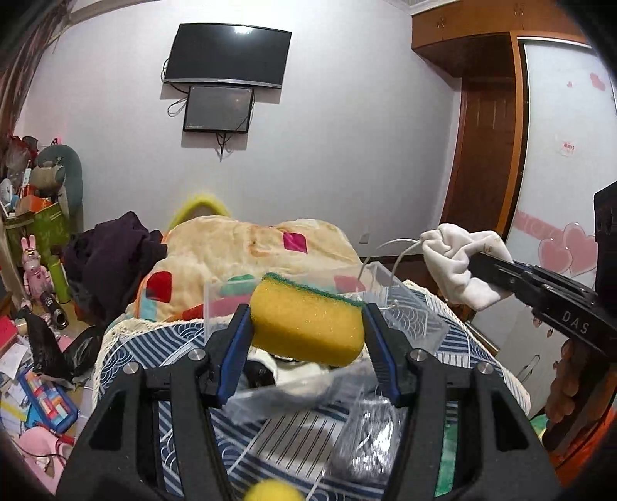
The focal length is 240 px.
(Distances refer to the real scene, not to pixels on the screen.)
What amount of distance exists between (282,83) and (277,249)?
3.882 ft

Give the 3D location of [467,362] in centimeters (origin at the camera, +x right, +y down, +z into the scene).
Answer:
(22.4, 15.9, 25.2)

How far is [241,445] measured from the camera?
0.16m

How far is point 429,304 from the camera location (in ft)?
1.19

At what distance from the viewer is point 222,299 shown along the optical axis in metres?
0.29

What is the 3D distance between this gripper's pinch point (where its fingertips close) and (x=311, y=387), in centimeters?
9.7

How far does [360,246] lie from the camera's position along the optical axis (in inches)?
79.44

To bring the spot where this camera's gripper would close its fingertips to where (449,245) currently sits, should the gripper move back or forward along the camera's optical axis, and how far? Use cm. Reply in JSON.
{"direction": "forward", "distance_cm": 3.0}

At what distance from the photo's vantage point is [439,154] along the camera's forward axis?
6.387ft

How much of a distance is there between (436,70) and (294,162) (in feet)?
5.80

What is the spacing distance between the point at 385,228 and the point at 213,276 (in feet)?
5.68

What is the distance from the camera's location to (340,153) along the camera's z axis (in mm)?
1601

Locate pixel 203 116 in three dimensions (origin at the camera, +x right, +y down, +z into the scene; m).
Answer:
(-0.605, -0.764, 1.115)

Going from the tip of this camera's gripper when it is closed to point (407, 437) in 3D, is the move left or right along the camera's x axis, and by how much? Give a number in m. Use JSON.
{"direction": "right", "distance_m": 0.026}

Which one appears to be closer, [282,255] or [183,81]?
[282,255]

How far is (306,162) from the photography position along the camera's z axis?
1543 millimetres

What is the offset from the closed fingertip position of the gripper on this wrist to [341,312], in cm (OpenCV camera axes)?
(1.7, -0.3, -1.3)

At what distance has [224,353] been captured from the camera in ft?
0.26

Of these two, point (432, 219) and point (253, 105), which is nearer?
point (253, 105)

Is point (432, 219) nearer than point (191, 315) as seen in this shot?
No

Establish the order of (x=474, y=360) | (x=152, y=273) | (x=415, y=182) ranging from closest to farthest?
(x=474, y=360) < (x=152, y=273) < (x=415, y=182)

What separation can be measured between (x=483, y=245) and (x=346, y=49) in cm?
183.7

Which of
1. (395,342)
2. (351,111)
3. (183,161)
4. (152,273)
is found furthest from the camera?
(351,111)

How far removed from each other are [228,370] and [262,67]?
1.56 m

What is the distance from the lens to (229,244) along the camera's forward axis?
2.348 ft

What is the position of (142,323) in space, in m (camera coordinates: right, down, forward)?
(-0.257, 0.114, 0.289)
